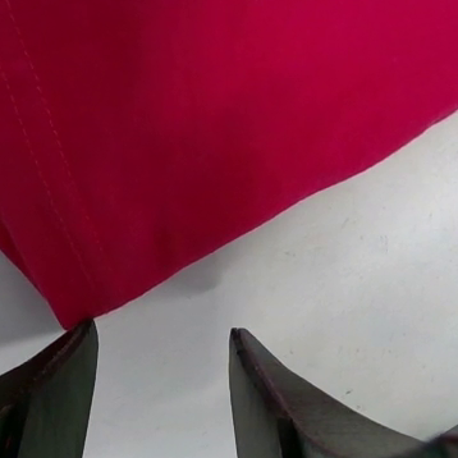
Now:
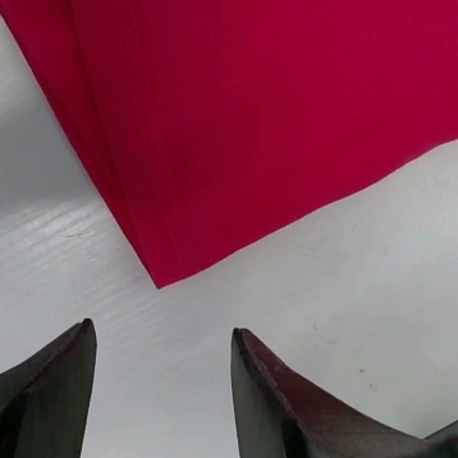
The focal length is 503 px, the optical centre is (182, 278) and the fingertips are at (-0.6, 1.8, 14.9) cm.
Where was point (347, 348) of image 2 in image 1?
[331, 369]
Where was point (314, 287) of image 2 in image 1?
[291, 302]
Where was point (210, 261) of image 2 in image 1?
[141, 290]
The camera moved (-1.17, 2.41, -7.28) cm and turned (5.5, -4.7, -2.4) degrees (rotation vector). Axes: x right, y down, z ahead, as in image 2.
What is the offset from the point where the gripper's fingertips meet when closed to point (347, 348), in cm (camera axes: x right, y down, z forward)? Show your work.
Same point in image 1: (331, 369)
Lens distortion: small
Without the rotation = (331, 369) rotated by (-5.5, 4.7, 2.4) degrees = (376, 431)
Disparity in y = 431 - 348 = 83 px
Pixels from centre = 431 - 278 = 153 px
Depth = (focal length · move down - pixels from centre · move ahead) / disparity = (503 · 2.41 - 153 · (-7.28)) / 83 = (1212.23 - (-1113.84)) / 83 = 2326.07 / 83 = 28.0 cm
Right of the camera = (x - centre x) · depth / focal length = (347 - 182) · 28.0 / 503 = 9.2 cm
Down from the camera = (y - centre y) · depth / focal length = (348 - 278) · 28.0 / 503 = 3.9 cm
From the fingertips = (right, down, depth) - fingertips = (9.2, 3.9, 28.0) - (-0.6, 1.8, 14.9) = (9.8, 2.1, 13.1) cm
If I closed now, would that point be between the fingertips? no
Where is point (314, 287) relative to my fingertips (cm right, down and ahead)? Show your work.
Same point in image 1: (291, 302)
Lens distortion: small
Without the rotation = (291, 302) rotated by (-5.5, 4.7, 2.4) degrees = (334, 357)
Disparity in y = 357 - 287 = 70 px
Pixels from centre = 357 - 278 = 79 px
Depth = (focal length · move down - pixels from centre · move ahead) / disparity = (503 · 2.41 - 79 · (-7.28)) / 70 = (1212.23 - (-575.12)) / 70 = 1787.35 / 70 = 25.5 cm
Right of the camera = (x - centre x) · depth / focal length = (314 - 182) · 25.5 / 503 = 6.7 cm
Down from the camera = (y - centre y) · depth / focal length = (287 - 278) · 25.5 / 503 = 0.5 cm
From the fingertips = (right, down, depth) - fingertips = (6.7, 0.5, 25.5) - (-0.6, 1.8, 14.9) = (7.3, -1.3, 10.6) cm
If I closed now, would that point be between the fingertips? no
